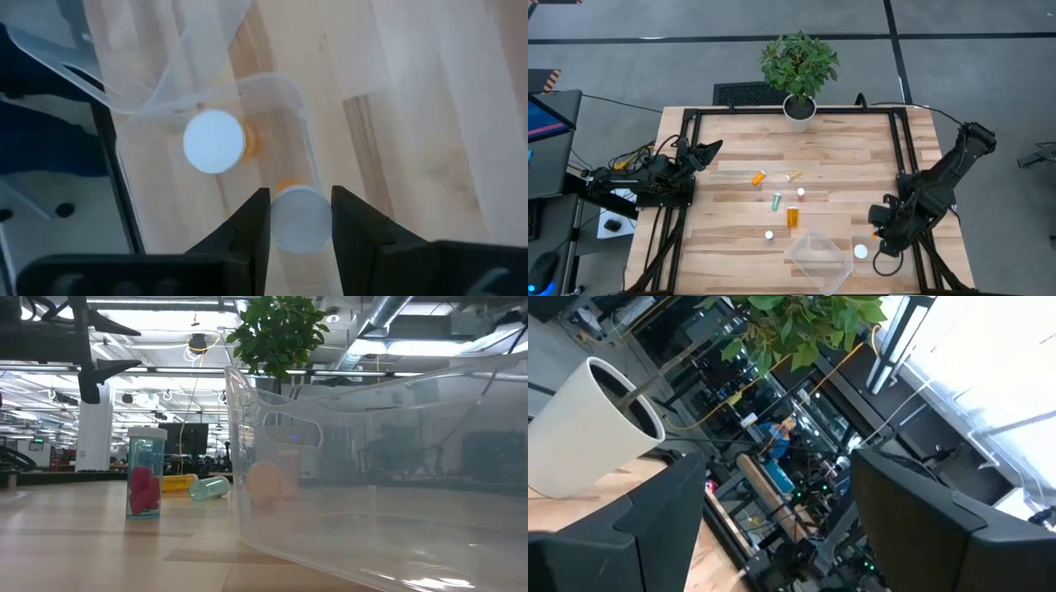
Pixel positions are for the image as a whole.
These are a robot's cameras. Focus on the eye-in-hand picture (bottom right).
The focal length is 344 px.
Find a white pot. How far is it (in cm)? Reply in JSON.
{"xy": [584, 427], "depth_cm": 37.0}
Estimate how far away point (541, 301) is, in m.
3.290
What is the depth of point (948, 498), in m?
0.070
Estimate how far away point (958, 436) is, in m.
4.568
